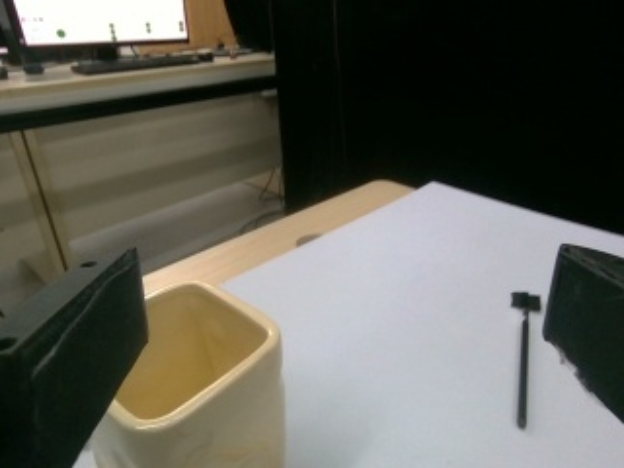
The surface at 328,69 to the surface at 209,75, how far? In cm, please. 43.6cm
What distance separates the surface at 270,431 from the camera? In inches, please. 8.4in
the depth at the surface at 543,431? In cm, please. 28.3cm
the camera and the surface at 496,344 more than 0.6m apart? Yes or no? No
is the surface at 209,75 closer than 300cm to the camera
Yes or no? Yes
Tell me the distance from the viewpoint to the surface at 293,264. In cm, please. 46.5cm
